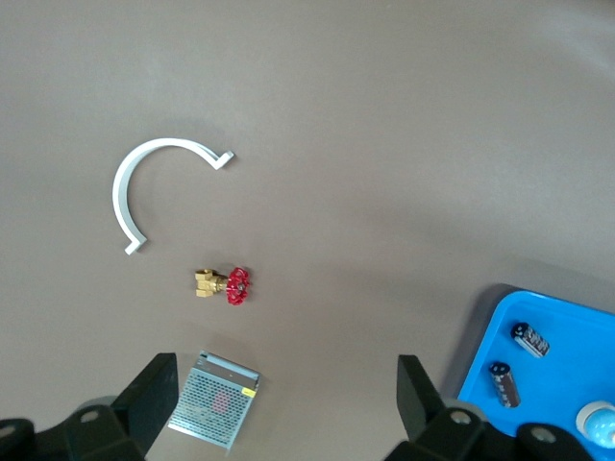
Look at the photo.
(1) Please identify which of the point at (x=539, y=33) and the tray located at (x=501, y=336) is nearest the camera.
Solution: The point at (x=539, y=33)
